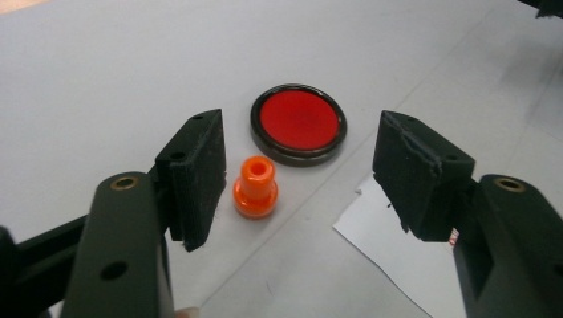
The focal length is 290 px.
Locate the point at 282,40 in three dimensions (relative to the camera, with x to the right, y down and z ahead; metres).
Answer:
(0.002, -0.112, 0.272)

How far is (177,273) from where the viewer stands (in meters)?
0.14

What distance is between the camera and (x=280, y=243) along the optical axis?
0.16m

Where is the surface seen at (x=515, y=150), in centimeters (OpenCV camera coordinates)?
(19.0, -0.7, 22.9)

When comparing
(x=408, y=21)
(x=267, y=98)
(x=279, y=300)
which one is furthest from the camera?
(x=408, y=21)

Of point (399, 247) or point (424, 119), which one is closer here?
point (399, 247)

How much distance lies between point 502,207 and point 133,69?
0.24 metres

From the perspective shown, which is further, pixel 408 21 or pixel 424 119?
pixel 408 21

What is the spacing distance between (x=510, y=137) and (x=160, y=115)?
0.28 m

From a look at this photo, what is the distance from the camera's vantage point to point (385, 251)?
165mm

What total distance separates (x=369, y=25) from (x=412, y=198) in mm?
276

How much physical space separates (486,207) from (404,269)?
10.6 cm

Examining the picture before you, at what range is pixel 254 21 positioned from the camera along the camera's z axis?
28.4cm

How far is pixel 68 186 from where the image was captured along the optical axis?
0.16 meters

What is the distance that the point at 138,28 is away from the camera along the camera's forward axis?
25.3 cm

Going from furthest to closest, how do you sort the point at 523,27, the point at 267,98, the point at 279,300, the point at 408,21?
the point at 523,27 > the point at 408,21 > the point at 267,98 > the point at 279,300

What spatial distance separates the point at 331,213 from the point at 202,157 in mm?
110

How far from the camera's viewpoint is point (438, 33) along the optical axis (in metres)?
0.32

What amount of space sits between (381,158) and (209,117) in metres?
0.07

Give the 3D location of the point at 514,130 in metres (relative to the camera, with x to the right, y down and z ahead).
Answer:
(0.200, -0.024, 0.243)

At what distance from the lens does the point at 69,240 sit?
7.1 cm

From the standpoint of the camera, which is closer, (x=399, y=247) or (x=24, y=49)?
(x=399, y=247)

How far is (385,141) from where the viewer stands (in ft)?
0.34
